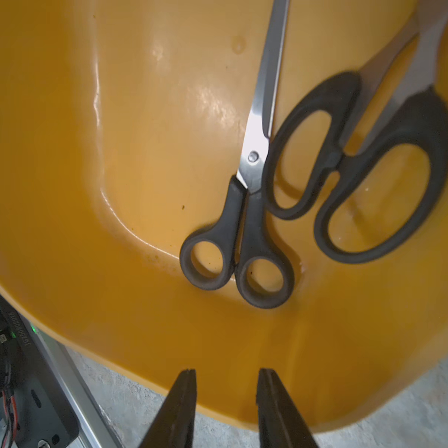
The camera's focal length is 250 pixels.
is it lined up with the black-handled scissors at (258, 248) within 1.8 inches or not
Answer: Yes.
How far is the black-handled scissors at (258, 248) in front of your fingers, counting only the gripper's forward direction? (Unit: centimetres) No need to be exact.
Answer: 4
